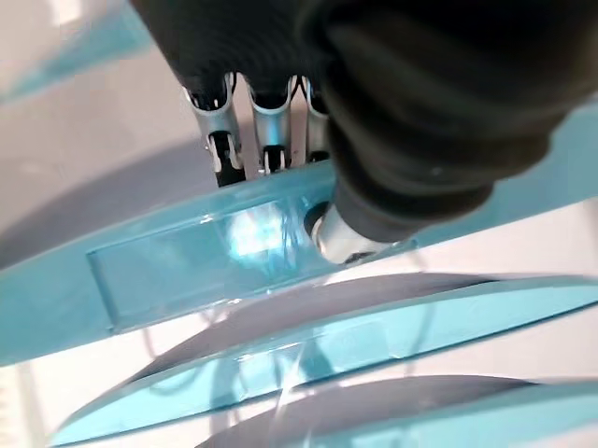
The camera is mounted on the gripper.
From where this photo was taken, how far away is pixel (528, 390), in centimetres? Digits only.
15.5
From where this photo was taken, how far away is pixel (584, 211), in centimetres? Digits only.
16.7
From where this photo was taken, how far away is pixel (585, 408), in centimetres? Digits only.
15.1
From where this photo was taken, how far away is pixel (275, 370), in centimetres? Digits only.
15.4
